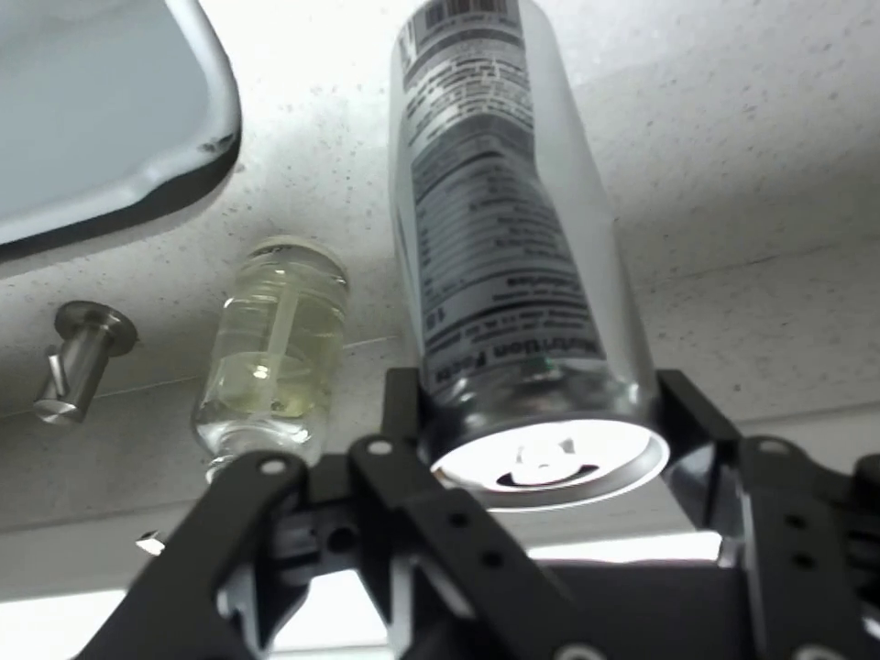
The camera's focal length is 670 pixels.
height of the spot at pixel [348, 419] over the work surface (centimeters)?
6.0 centimeters.

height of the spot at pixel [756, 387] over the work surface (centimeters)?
8.3 centimeters.

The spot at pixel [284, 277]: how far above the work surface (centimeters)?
2.2 centimeters.

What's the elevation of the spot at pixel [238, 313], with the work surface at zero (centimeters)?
5.0 centimeters.

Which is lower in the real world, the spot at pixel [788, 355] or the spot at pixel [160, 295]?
The spot at pixel [160, 295].

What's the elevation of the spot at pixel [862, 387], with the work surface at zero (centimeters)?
9.2 centimeters.

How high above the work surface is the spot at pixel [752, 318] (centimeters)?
3.9 centimeters.

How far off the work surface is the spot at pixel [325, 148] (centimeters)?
0.0 centimeters.

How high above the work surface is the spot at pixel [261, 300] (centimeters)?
4.0 centimeters.

